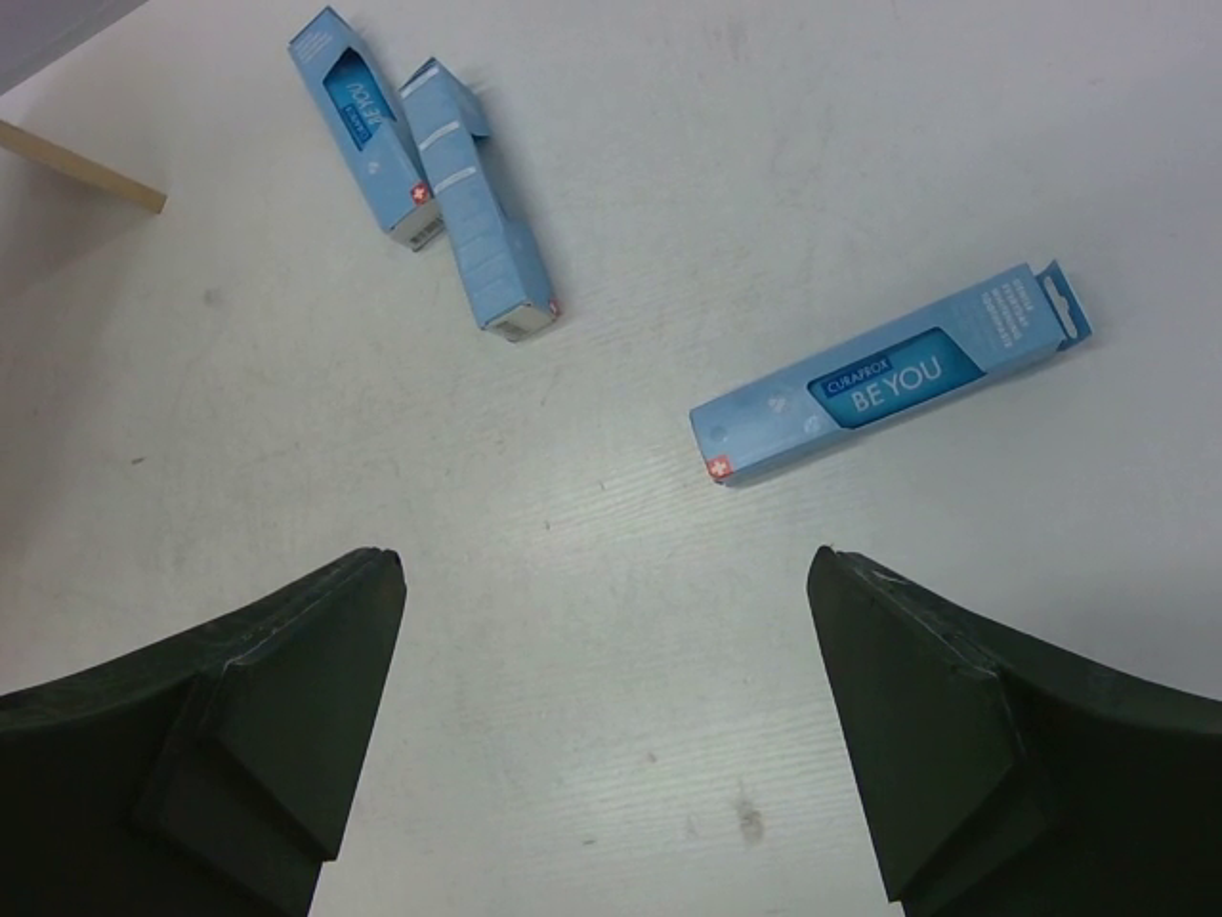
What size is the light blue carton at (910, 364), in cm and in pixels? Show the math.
True size: about 16.8 cm
Endpoints: (703, 454), (1074, 293)
Size in pixels = sqrt((1074 - 703)^2 + (454 - 293)^2) = 404 px
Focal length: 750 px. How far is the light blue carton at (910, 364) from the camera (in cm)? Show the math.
Depth = focal length * true size / size in pixels = 750 * 16.8 / 404 = 31.2 cm
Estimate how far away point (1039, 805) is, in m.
0.071
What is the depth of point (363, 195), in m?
0.482
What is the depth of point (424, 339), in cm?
45.4
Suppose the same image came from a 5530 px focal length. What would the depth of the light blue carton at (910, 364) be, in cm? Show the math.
Depth = focal length * true size / size in pixels = 5530 * 16.8 / 404 = 230.0 cm
